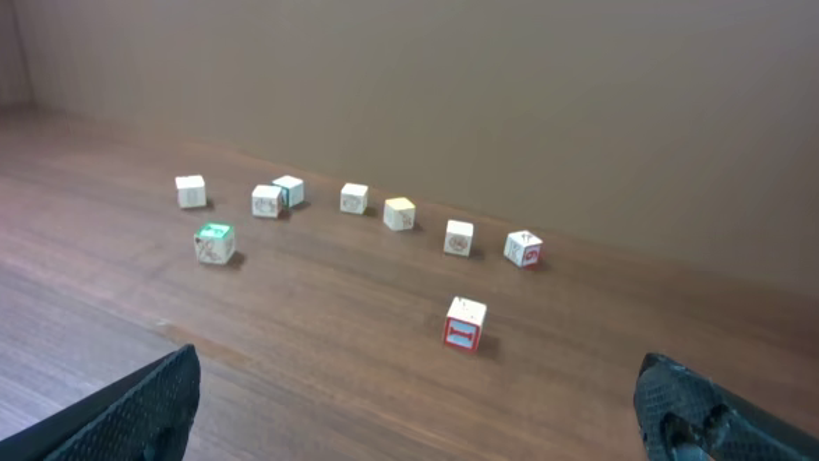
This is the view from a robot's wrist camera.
Q1. How far forward is the whitish drawn-on cube at (x=465, y=322), measured from the fingertips along where the gripper points? I need it in centimeters. No need to be exact. Format: JSON
A1. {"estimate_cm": 23}

Q2. Tell me which way, left or right, the TCP should go for the whitish drawn-on cube at (x=465, y=322). Format: JSON
A2. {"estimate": "right"}

